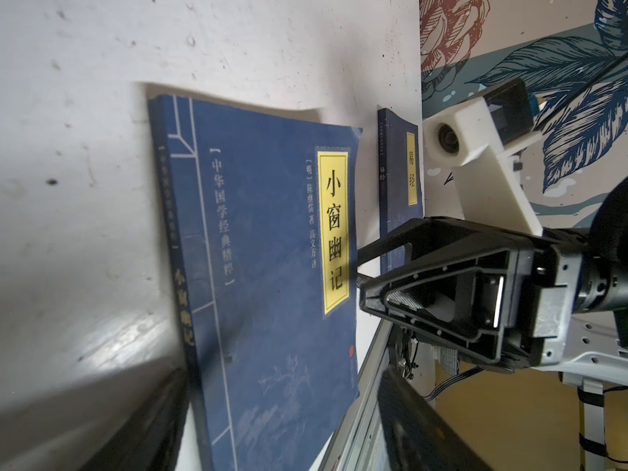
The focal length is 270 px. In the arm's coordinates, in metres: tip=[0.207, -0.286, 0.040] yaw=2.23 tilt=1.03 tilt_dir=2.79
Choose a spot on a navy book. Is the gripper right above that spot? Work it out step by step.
Navy book: pixel (256, 174)
Where the gripper would land: (233, 364)
Offset right in the image ≈ 0.009 m
Offset up in the image ≈ 0.073 m
Image right, in the arm's axes = (cos(yaw), sin(yaw)) = (cos(2.23), sin(2.23)) = (-0.612, 0.790)
Image up, in the arm's axes = (-sin(yaw), cos(yaw)) = (-0.790, -0.612)
Move = offset right × image right + offset up × image up = 0.009 × (-0.612, 0.790) + 0.073 × (-0.790, -0.612) = (-0.063, -0.038) m
New position = tip + move = (0.207, -0.286) + (-0.063, -0.038) = (0.144, -0.324) m
Length of the move = √((-0.063)² + (-0.038)²) = 0.074 m
Lined up (within 0.02 m)? 0.074 ≥ 0.02, so no
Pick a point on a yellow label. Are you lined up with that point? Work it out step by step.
Yellow label: pixel (331, 161)
Where the gripper would land: (233, 364)
Offset right in the image ≈ 0.071 m
Offset up in the image ≈ 0.090 m
Image right, in the arm's axes = (cos(yaw), sin(yaw)) = (cos(2.23), sin(2.23)) = (-0.612, 0.790)
Image up, in the arm's axes = (-sin(yaw), cos(yaw)) = (-0.790, -0.612)
Move = offset right × image right + offset up × image up = 0.071 × (-0.612, 0.790) + 0.090 × (-0.790, -0.612) = (-0.115, 0.001) m
New position = tip + move = (0.207, -0.286) + (-0.115, 0.001) = (0.092, -0.285) m
Length of the move = √((-0.115)² + 0.001²) = 0.115 m
Lined up (within 0.02 m)? 0.115 ≥ 0.02, so no
